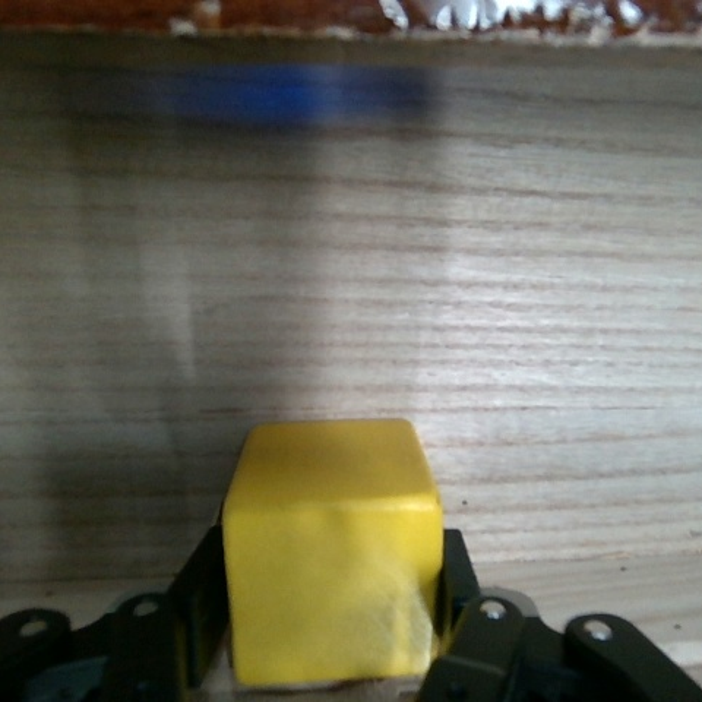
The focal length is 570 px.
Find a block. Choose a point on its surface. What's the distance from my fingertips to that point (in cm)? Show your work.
Where the fingertips would meet: pixel (339, 559), depth: about 16.4 cm
Block: pixel (329, 547), depth: about 12.8 cm
Ahead = object depth - fingertip depth = 12.8 - 16.4 = -3.6 cm
Right of the fingertips: about 0.0 cm
Down from the fingertips: about -1.6 cm
Total distance = sqrt(ahead^2 + right^2 + down^2) = sqrt((-3.6)^2 + 0.0^2 + (-1.6)^2) = 3.9 cm
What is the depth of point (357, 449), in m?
0.152
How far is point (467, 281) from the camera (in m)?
0.163
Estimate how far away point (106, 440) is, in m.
0.166
